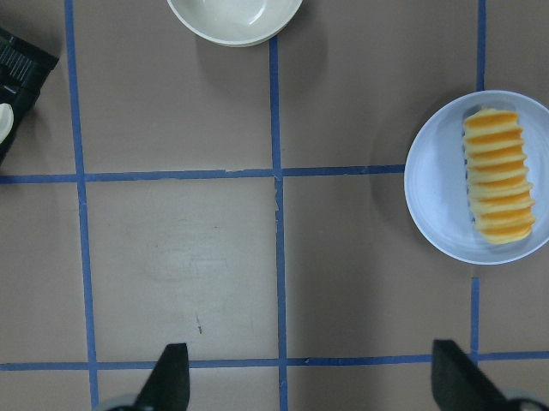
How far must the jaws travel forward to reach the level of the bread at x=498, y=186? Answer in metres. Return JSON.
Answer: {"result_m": 0.287}
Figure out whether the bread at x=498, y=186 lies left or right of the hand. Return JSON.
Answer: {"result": "right"}
